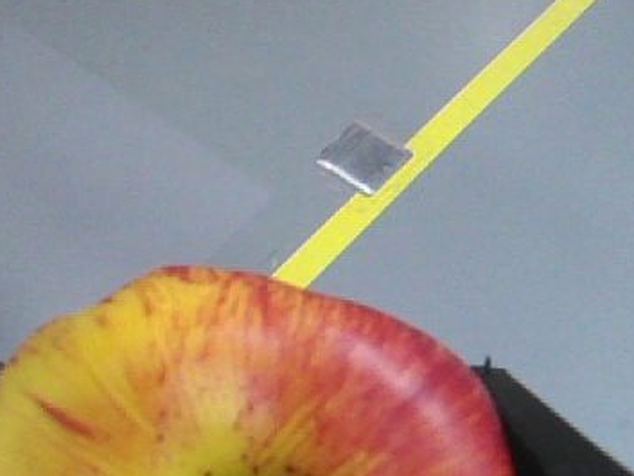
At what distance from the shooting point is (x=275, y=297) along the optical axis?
10.5 centimetres

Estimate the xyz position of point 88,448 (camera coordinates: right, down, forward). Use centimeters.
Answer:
(-2.4, 2.3, 9.5)

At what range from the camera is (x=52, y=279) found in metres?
1.325

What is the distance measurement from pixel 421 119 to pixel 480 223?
0.747 ft

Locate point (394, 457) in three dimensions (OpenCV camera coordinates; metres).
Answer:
(0.008, 0.024, 0.099)

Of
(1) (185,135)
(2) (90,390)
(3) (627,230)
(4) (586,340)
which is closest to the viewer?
(2) (90,390)

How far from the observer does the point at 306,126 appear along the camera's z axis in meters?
1.490

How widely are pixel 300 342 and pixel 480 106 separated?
1.444m

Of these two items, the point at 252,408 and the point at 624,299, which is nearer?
the point at 252,408

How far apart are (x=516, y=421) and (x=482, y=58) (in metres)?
1.521

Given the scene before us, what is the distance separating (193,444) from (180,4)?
167.7 centimetres

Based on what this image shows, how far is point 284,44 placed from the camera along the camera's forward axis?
1.611 metres

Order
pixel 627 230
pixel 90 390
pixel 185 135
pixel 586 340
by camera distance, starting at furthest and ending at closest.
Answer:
pixel 185 135 → pixel 627 230 → pixel 586 340 → pixel 90 390

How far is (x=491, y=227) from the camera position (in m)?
1.359

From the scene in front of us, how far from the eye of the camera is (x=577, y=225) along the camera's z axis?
135.6 cm

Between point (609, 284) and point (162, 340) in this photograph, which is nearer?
point (162, 340)

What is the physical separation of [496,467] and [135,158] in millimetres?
1408

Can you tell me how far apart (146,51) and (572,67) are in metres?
0.748

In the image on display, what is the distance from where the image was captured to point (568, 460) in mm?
100

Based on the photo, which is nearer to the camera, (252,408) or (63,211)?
(252,408)

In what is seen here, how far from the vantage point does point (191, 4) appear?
1685 mm

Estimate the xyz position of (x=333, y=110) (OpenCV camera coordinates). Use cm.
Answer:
(2.7, -21.7, 151.0)

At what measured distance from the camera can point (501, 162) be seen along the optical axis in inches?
56.35
